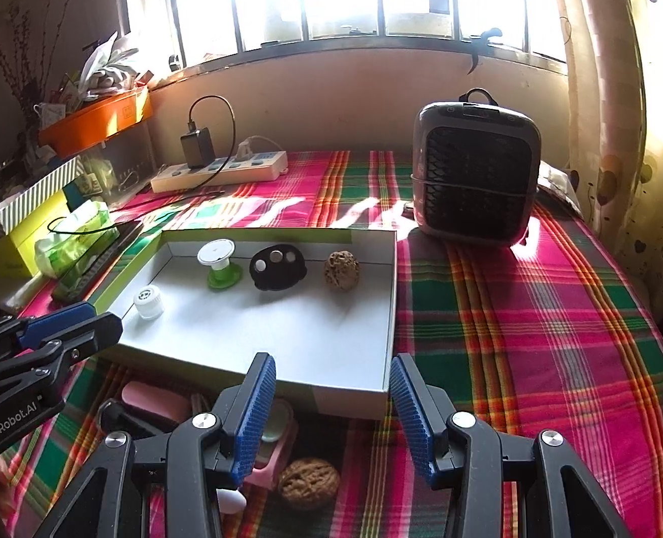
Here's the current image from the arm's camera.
Relative to the camera, the small heater at (475, 177) sits at a depth of 24 centimeters.
Measured in 3D, the distance from the green-and-white spool at (219, 262) to the point at (358, 400) is 17 centimeters.
Seen from the camera, the point at (479, 329) lies at a depth of 20 centimeters.
The distance from the camera to the walnut at (341, 269) is 23 centimeters.
The distance between the camera and the green-and-white spool at (219, 262) comes out to 25 centimeters.
